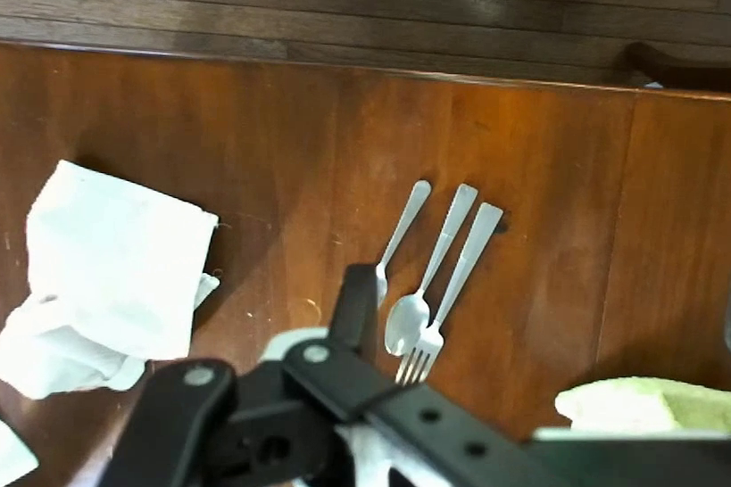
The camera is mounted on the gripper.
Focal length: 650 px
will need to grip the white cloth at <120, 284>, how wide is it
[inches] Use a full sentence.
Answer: From the image, the width of the white cloth at <120, 284> is estimated at 5.4 inches.
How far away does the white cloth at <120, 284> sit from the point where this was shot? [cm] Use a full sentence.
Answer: The white cloth at <120, 284> lies at roughly 55.0 centimeters from the camera.
